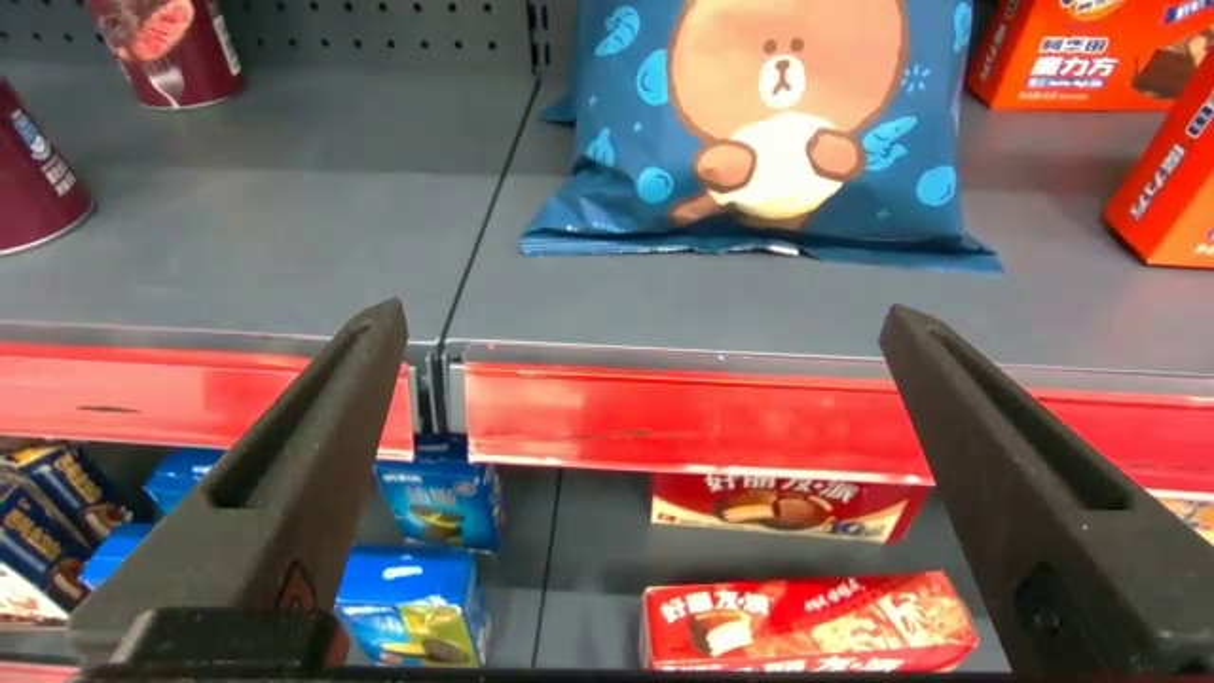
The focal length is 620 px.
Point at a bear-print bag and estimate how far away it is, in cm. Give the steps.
Position in the image: (761, 110)
Opposite edges: (575, 135), (955, 135)
Apparent size = 955 − 575 = 380 px
True size ≈ 16.6 cm
Depth = focal length × true size ÷ apparent size = 620 × 16.6 ÷ 380 = 27.1 cm
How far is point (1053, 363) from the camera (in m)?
0.235
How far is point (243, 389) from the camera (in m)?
0.245
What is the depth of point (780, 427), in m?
0.242
